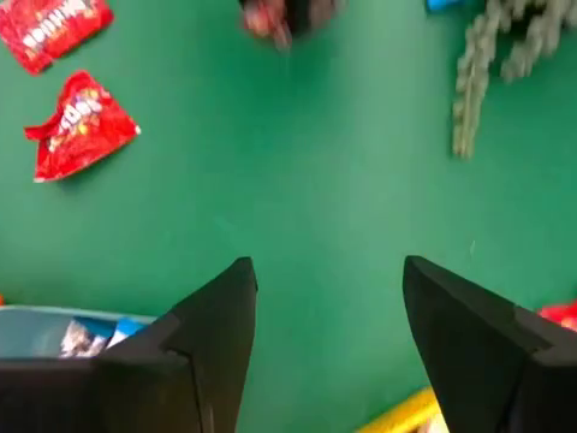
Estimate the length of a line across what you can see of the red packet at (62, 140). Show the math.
Real span ≈ 7.4 cm
Opposite edges: (36, 163), (112, 99)
Span in pixels = √((112 - 36)² + (163 - 99)²) = 99 px
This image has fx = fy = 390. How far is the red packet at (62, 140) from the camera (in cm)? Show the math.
Depth = focal length × real span / span in pixels = 390 × 7.4 / 99 = 29.2 cm
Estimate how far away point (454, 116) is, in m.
0.289
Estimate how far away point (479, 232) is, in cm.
27.5
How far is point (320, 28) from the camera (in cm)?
30.8
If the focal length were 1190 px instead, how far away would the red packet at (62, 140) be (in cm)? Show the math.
Depth = focal length × real span / span in pixels = 1190 × 7.4 / 99 = 88.9 cm
